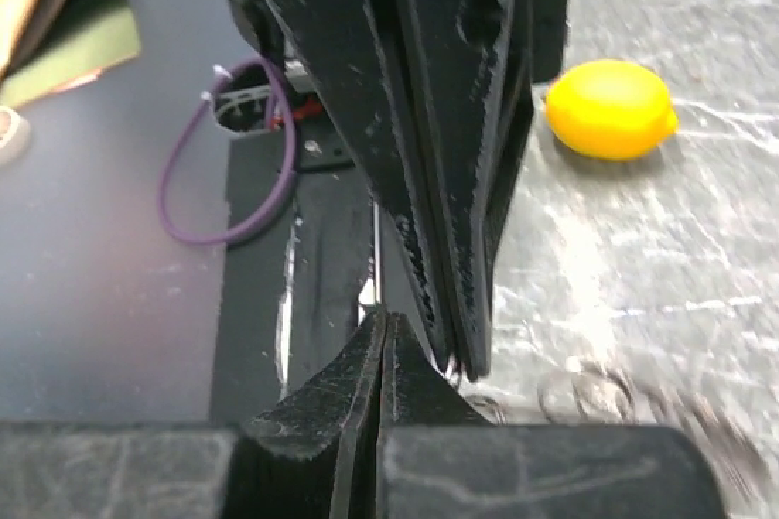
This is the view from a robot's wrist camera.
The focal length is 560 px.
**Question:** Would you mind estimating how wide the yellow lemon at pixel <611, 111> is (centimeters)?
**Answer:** Around 8.3 cm

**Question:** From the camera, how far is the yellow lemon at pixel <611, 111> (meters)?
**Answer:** Around 0.373 m

